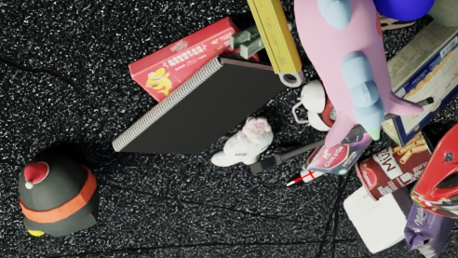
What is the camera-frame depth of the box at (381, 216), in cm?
147.4
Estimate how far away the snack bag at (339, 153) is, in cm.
127.7
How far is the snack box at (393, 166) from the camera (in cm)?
136.4
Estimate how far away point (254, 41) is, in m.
0.980
